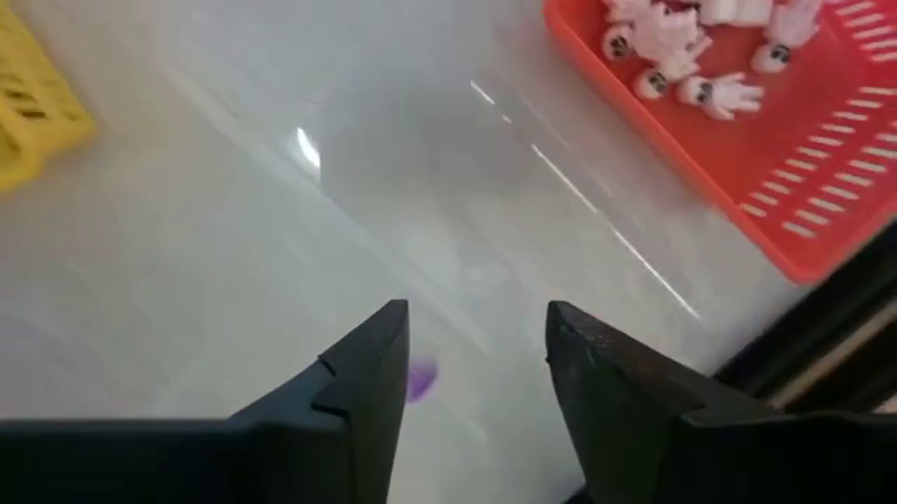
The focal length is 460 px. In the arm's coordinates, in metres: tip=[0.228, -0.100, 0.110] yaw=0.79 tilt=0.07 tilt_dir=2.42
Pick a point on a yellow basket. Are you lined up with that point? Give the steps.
Yellow basket: pixel (48, 125)
Going straight down, the gripper lands at: (468, 219)
Error right in the image ≈ -0.153 m
Error up in the image ≈ 0.046 m
Image right, in the arm's axes = (cos(yaw), sin(yaw)) = (cos(0.79), sin(0.79)) = (0.704, 0.710)
Image up, in the arm's axes = (-sin(yaw), cos(yaw)) = (-0.710, 0.704)
Move = error right × image right + error up × image up = -0.153 × (0.704, 0.710) + 0.046 × (-0.710, 0.704) = (-0.140, -0.076) m
Goal = tip + move = (0.228, -0.100) + (-0.140, -0.076) = (0.088, -0.176) m
Length of the move = √((-0.140)² + (-0.076)²) = 0.159 m
Lined up (within 0.02 m)? 0.159 ≥ 0.02, so no
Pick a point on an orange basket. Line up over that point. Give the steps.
Orange basket: pixel (792, 167)
Going straight down, the gripper lands at: (468, 219)
Error right in the image ≈ 0.151 m
Error up in the image ≈ 0.027 m
Image right, in the arm's axes = (cos(yaw), sin(yaw)) = (cos(0.79), sin(0.79)) = (0.704, 0.710)
Image up, in the arm's axes = (-sin(yaw), cos(yaw)) = (-0.710, 0.704)
Move = error right × image right + error up × image up = 0.151 × (0.704, 0.710) + 0.027 × (-0.710, 0.704) = (0.087, 0.126) m
Goal = tip + move = (0.228, -0.100) + (0.087, 0.126) = (0.315, 0.026) m
Length of the move = √(0.087² + 0.126²) = 0.153 m
Lined up to begin with (within 0.02 m)? 0.153 ≥ 0.02, so no
